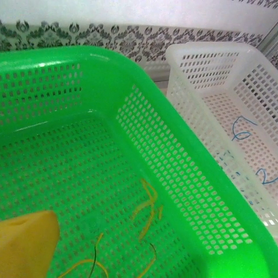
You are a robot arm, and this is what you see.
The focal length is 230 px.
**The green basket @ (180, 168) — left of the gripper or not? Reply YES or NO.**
NO

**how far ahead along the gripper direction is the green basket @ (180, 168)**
Around 183 mm forward.

